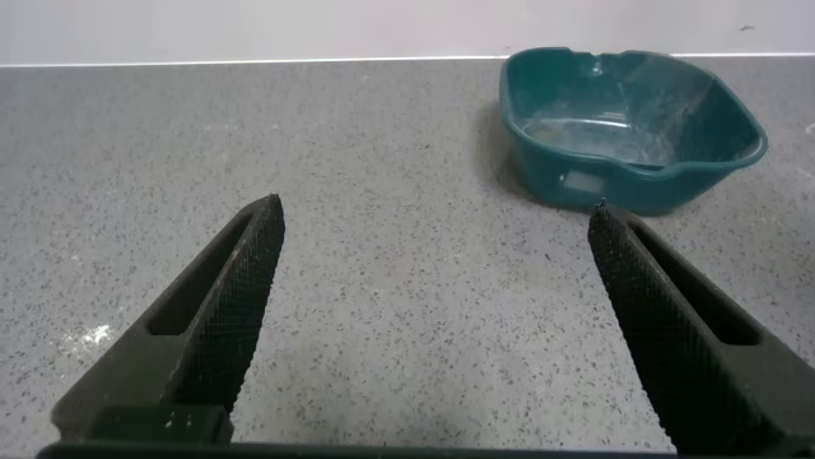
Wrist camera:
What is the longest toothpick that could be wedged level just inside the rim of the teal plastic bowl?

20.3 cm

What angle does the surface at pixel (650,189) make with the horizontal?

73 deg

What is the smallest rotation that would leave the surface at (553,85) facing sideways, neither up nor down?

17 deg

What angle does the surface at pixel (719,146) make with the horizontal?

80 deg

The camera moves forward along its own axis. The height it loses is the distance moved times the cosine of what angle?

44 deg

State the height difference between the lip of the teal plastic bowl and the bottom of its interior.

7.5 cm

